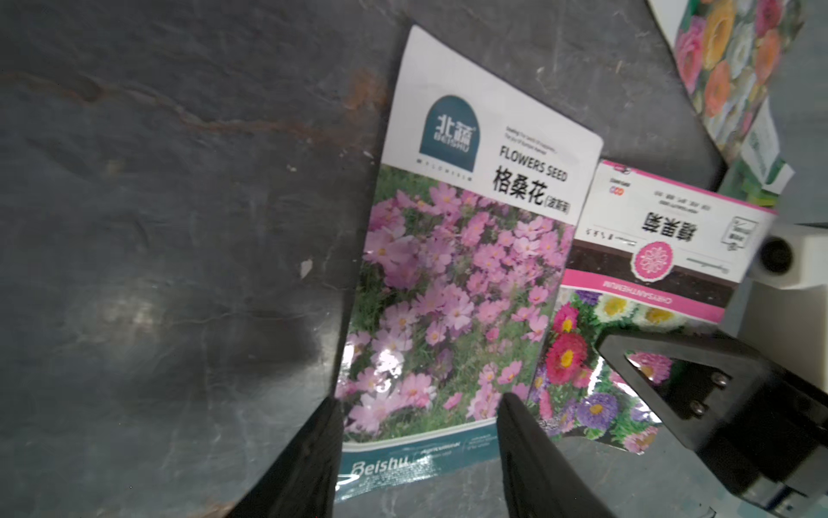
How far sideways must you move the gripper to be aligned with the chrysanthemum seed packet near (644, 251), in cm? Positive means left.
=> -12.9
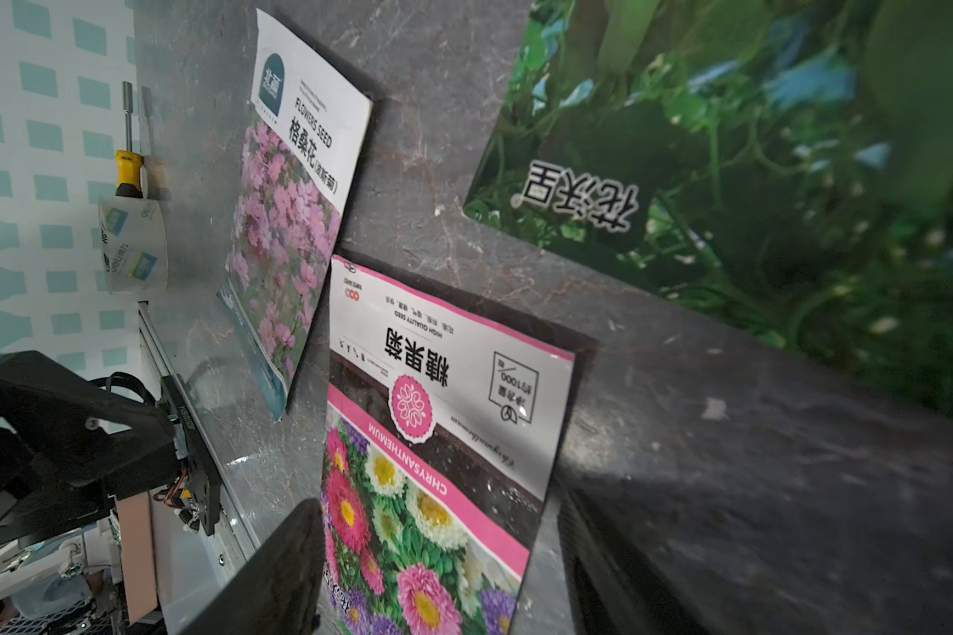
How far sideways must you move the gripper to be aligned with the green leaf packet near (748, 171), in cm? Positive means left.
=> -5.5
